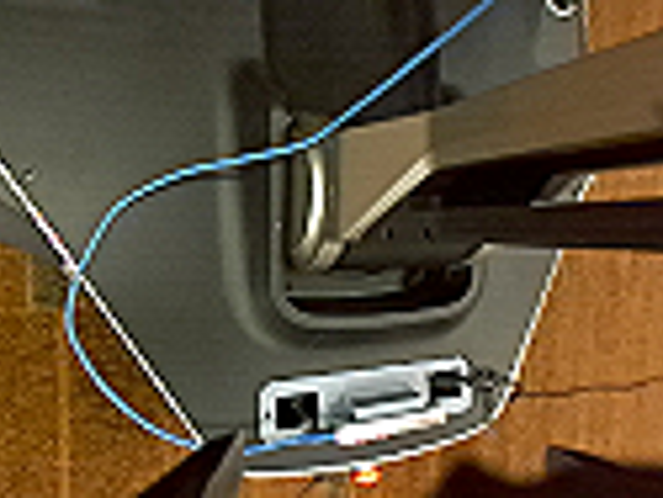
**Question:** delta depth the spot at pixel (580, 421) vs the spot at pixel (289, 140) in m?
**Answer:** roughly 0.698 meters

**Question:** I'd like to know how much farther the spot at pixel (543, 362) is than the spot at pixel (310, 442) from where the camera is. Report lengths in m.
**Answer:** roughly 0.628 meters

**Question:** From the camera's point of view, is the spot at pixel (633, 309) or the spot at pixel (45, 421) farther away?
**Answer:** the spot at pixel (633, 309)

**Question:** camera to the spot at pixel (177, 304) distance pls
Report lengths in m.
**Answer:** roughly 0.365 meters

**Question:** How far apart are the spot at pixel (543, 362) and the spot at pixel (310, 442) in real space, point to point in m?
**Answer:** roughly 0.779 meters

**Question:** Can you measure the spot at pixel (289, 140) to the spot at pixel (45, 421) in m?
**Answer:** roughly 0.531 meters

